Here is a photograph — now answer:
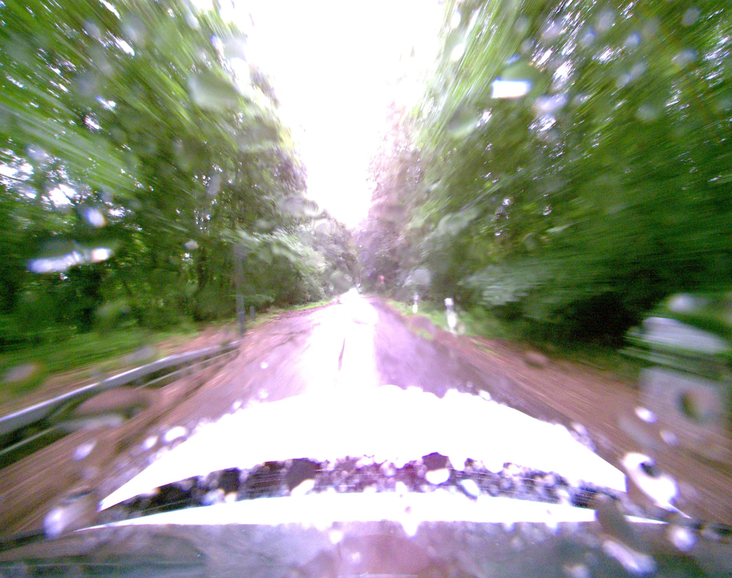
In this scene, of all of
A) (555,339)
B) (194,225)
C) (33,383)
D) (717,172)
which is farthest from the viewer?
(194,225)

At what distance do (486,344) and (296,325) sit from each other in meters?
8.37

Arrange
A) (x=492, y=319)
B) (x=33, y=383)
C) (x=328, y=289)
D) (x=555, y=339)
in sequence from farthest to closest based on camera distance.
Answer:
1. (x=328, y=289)
2. (x=492, y=319)
3. (x=555, y=339)
4. (x=33, y=383)

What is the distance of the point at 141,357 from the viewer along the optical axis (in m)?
6.65

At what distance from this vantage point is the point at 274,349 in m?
7.39

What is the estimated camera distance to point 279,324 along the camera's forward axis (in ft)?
43.4

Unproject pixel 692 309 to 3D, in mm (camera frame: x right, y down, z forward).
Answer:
(3716, 255, 3163)

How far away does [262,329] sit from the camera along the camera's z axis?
38.2 ft

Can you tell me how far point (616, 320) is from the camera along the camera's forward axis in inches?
296

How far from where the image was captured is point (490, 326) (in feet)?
31.9

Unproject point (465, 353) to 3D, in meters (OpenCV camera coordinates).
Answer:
(2.15, 1.49, 6.25)

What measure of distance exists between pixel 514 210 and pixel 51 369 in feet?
35.0

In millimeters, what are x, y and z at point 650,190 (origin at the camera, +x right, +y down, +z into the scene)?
(3978, -1357, 3904)

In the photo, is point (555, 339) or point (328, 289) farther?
point (328, 289)

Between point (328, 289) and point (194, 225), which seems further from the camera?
point (328, 289)

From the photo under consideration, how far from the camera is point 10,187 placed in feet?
12.8

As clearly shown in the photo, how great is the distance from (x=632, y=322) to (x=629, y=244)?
251cm

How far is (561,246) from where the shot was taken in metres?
6.80

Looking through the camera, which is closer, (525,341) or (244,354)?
(244,354)

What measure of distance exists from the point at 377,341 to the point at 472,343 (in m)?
2.60

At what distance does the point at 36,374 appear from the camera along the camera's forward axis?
536 cm

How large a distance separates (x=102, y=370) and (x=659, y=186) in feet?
31.4

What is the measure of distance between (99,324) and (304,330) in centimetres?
662
